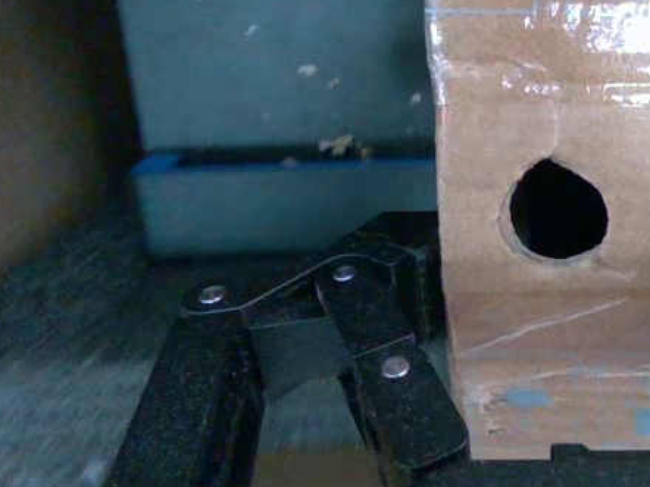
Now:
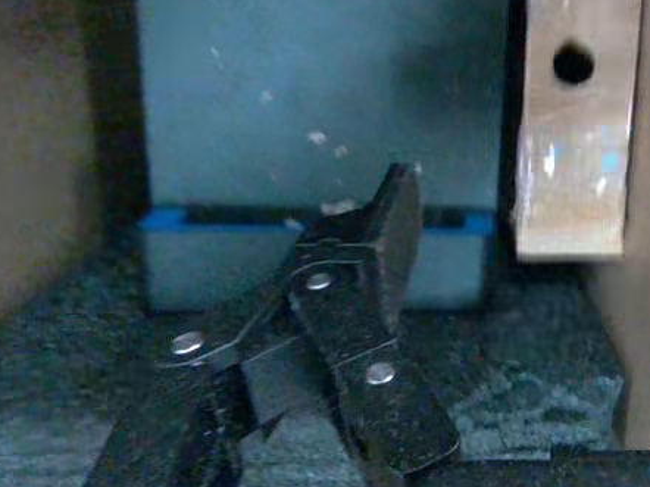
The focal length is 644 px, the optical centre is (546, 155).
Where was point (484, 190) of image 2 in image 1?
hidden
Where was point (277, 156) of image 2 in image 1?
[268, 93]
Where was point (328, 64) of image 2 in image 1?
out of view
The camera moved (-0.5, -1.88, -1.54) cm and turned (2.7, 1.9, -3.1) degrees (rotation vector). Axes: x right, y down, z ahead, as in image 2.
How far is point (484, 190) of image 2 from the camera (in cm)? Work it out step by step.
Match in image 1: hidden, so can't triangulate
Depth ≈ 27.6 cm
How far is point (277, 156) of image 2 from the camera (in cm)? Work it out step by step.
Match in image 1: (268, 93)
Lens distortion: small
With the camera's turn undone = (268, 93) rotated by (-2.7, -1.9, 3.1) degrees = (246, 107)
Parallax in y = 107 - 156 = -49 px
Pixels from centre = 107 - 155 = -48 px
Depth = (focal length × move down - pixels from centre × move ahead) / parallax = (644 × (-1.88) - (-48) × (-1.54)) / (-49) = (-1210.72 - 73.92) / (-49) = -1284.64 / (-49) = 26.2 cm
